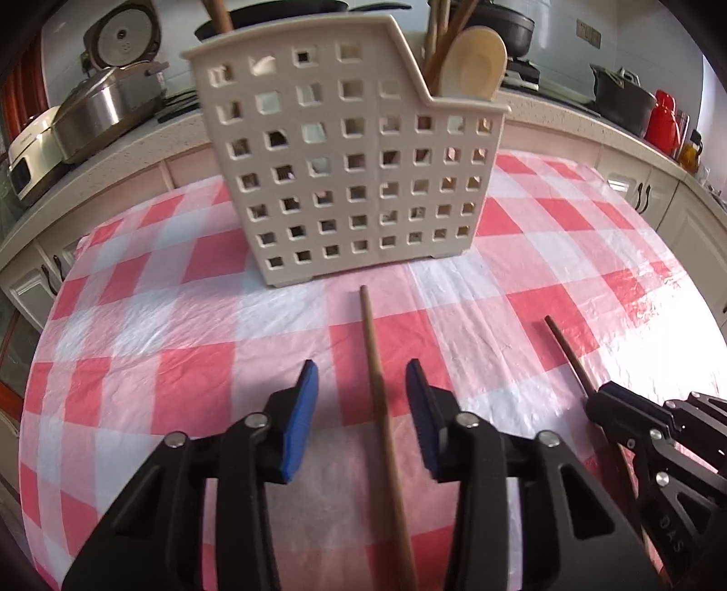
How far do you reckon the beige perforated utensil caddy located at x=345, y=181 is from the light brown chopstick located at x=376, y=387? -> It comes to 10 cm.
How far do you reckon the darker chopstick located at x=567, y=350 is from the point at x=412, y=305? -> It comes to 10 cm.
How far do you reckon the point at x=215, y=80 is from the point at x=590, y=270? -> It comes to 28 cm.
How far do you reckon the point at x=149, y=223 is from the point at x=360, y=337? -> It comes to 29 cm.
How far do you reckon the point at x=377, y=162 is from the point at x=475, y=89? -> It comes to 8 cm.
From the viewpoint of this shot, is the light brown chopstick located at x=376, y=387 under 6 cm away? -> no
